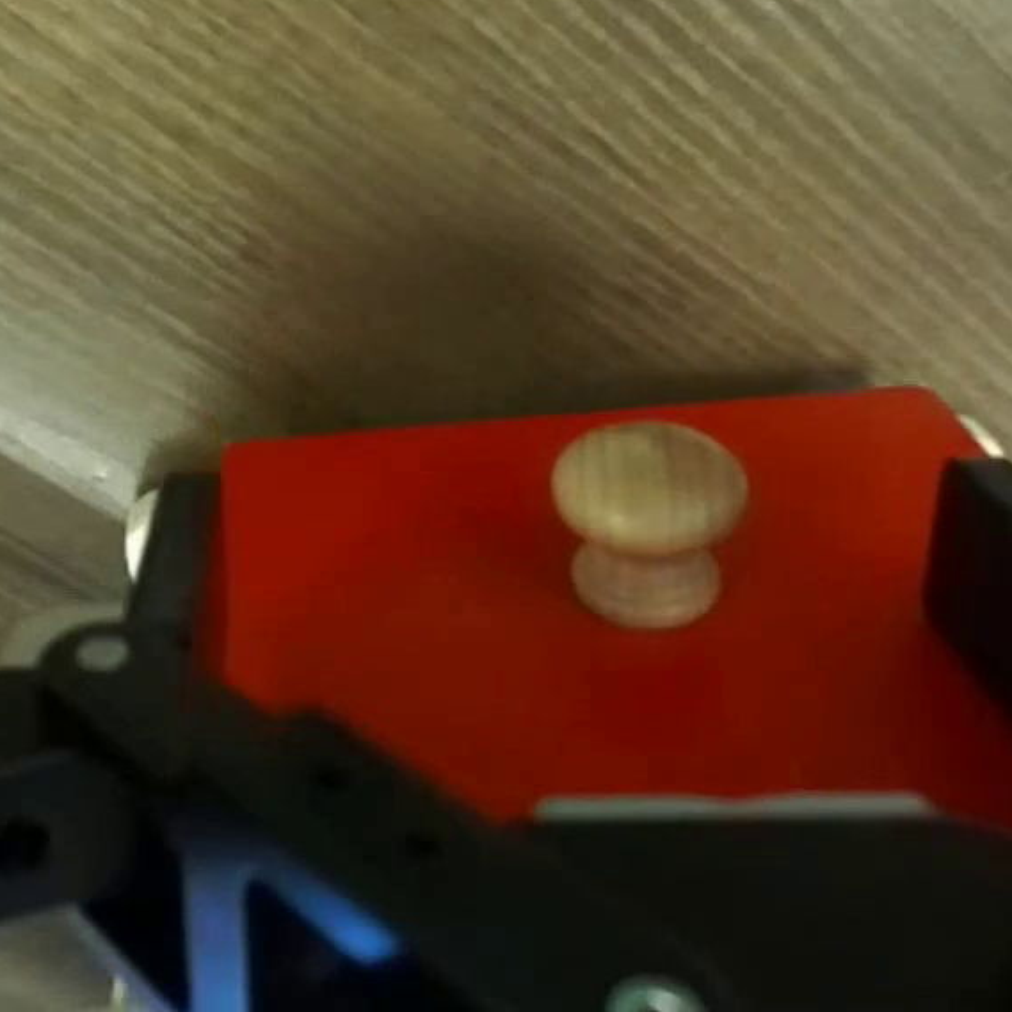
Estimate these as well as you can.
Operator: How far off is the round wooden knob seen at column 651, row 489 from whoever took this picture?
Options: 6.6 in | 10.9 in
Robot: 6.6 in
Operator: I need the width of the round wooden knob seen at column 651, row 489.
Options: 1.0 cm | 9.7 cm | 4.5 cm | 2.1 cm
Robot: 2.1 cm
